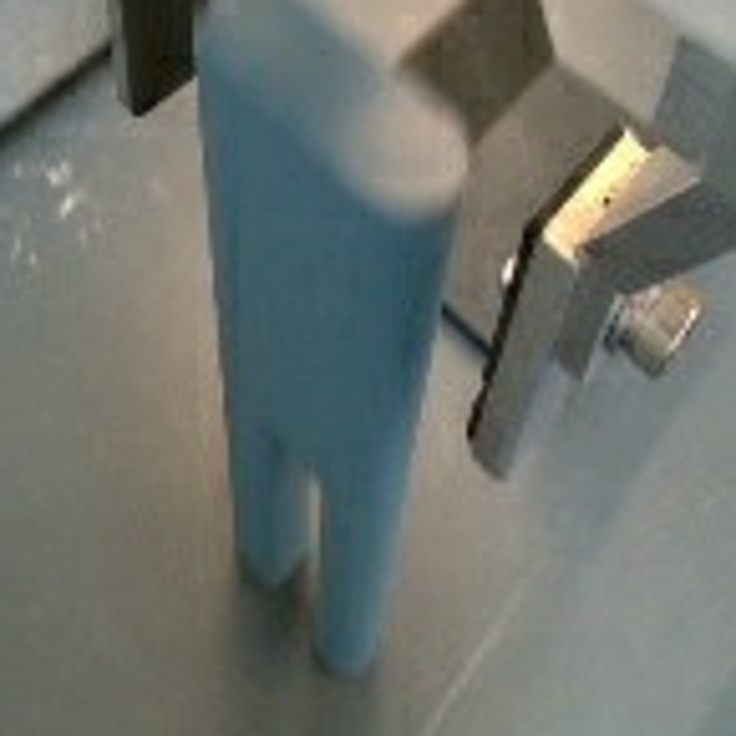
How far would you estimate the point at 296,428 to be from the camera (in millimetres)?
179

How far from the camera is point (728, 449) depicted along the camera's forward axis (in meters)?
0.29

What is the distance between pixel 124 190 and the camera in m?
0.32

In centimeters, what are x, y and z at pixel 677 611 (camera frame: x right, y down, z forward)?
(9.7, 5.8, 26.3)

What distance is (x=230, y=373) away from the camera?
0.19 metres

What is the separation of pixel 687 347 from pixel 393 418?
0.19 metres

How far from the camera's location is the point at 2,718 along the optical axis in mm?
225

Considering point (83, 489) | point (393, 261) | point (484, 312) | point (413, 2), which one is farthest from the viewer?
point (413, 2)

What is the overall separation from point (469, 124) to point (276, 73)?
0.22 m

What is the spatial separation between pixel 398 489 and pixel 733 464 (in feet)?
0.54

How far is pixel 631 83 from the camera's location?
378 mm

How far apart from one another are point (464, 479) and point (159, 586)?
10.6 centimetres

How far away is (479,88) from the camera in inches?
13.42

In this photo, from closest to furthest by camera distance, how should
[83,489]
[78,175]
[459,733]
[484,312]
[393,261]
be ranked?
[393,261] < [459,733] < [83,489] < [484,312] < [78,175]

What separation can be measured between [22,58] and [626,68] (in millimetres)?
271

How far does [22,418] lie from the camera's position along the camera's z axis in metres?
0.27

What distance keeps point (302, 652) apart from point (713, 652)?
127mm

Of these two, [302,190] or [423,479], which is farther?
[423,479]

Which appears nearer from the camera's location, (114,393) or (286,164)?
(286,164)

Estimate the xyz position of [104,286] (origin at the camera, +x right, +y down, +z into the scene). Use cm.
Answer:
(-10.3, -2.4, 30.1)

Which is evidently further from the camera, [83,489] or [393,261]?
[83,489]

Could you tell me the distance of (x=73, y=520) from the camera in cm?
25.6

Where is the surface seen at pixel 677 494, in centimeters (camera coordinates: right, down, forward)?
(10.3, 3.2, 28.3)
